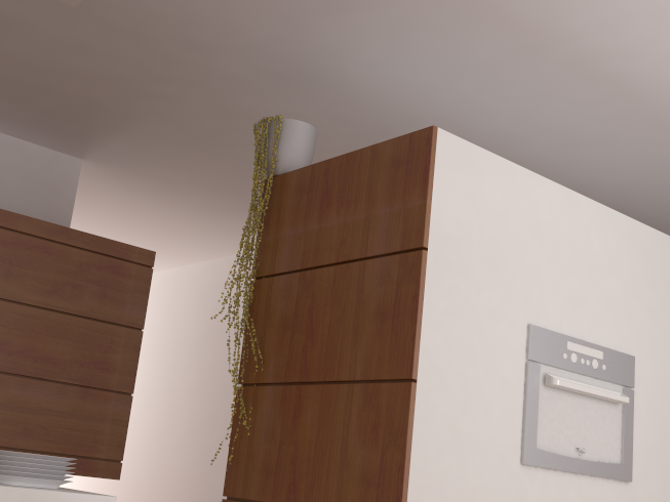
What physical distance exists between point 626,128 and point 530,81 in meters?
0.60

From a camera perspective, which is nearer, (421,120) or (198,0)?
(198,0)

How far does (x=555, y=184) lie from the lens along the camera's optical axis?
3.22m

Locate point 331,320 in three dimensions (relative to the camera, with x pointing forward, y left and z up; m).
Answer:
(2.99, 0.01, -0.23)

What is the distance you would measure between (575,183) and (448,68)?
138cm

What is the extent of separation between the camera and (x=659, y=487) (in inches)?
134

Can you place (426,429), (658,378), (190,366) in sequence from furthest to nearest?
(190,366) → (658,378) → (426,429)

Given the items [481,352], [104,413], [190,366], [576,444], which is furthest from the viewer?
[190,366]

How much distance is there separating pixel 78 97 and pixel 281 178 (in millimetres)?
1334

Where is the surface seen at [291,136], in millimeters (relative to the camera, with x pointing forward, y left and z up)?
(3449, 164, 434)

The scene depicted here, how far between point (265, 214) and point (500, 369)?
41.4 inches

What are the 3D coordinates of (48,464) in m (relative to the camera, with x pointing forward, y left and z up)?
(2.02, 0.64, -0.48)

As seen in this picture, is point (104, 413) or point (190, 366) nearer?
point (104, 413)

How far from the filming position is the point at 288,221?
3324mm

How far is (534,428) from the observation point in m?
2.96

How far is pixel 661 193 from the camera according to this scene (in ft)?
15.2

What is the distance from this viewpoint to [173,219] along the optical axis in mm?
6061

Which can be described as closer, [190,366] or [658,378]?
[658,378]

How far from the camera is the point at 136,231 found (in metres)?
6.45

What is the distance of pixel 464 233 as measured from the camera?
287 centimetres

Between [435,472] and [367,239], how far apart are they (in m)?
0.77

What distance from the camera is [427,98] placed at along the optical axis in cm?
384

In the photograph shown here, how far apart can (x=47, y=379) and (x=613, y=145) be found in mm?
2875
